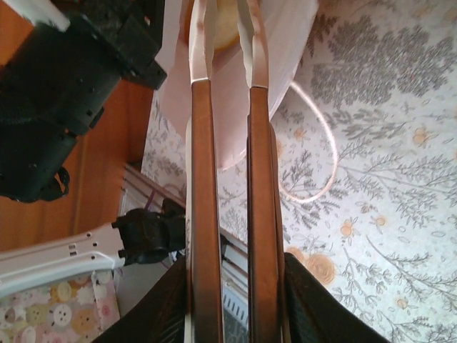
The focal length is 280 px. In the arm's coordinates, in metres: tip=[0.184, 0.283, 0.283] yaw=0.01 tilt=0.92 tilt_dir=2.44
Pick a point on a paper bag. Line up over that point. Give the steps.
Paper bag: pixel (288, 18)
Where the gripper would land: (419, 214)
Gap right in the image: about -0.061 m
Gap up in the image: about 0.183 m
Image right, in the arm's axes = (cos(yaw), sin(yaw)) = (cos(0.01), sin(0.01)) = (1.000, 0.010)
Image up, in the arm's axes = (-sin(yaw), cos(yaw)) = (-0.010, 1.000)
Move = gap right * image right + gap up * image up = -0.061 * (1.000, 0.010) + 0.183 * (-0.010, 1.000) = (-0.063, 0.182) m
Target = tip + move = (0.184, 0.283) + (-0.063, 0.182) = (0.121, 0.465) m
Length of the move = sqrt((-0.063)^2 + 0.182^2) = 0.193 m
Lined up already (within 0.02 m)? 0.193 >= 0.02, so no
